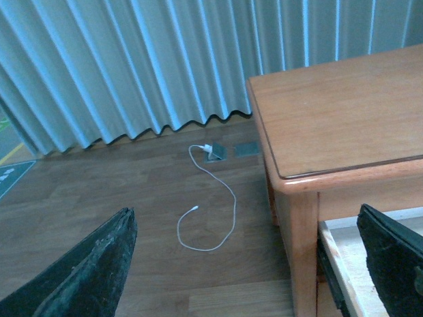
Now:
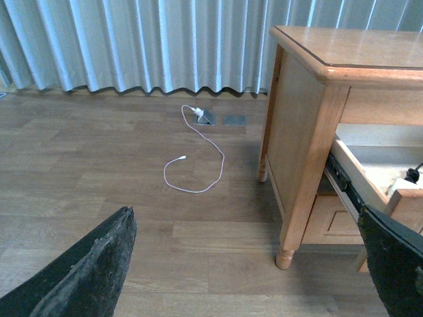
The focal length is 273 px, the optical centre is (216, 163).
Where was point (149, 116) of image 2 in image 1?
[161, 162]
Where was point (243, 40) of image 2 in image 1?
[240, 63]
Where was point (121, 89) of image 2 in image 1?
[132, 136]
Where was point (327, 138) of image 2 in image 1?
[309, 235]
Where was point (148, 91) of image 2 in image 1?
[158, 132]
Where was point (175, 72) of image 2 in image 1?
[180, 108]
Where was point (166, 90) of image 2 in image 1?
[175, 127]
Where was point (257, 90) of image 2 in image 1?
hidden
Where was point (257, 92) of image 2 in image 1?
hidden
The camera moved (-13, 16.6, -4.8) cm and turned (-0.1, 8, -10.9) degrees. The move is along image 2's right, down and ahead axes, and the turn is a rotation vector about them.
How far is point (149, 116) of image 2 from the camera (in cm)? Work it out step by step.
Same point in image 1: (161, 162)
Lens distortion: small
Without the rotation = (161, 162) rotated by (0.1, -8, 10.9) degrees = (121, 147)
Shift in y = 147 - 116 = 31 px
Pixels from centre = 147 - 163 = -16 px
Depth = (focal length × move down - pixels from centre × move ahead) / shift = (273 × 16.6 - (-16) × (-4.8)) / 31 = (4531.8 - 76.8) / 31 = 4455 / 31 = 143.7 cm
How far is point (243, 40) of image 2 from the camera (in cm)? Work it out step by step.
Same point in image 1: (240, 63)
Lens distortion: small
Without the rotation = (240, 63) rotated by (0.1, -8, 10.9) degrees = (220, 66)
Shift in y = 66 - 40 = 26 px
Pixels from centre = 66 - 163 = -97 px
Depth = (focal length × move down - pixels from centre × move ahead) / shift = (273 × 16.6 - (-97) × (-4.8)) / 26 = (4531.8 - 465.6) / 26 = 4066.2 / 26 = 156.4 cm
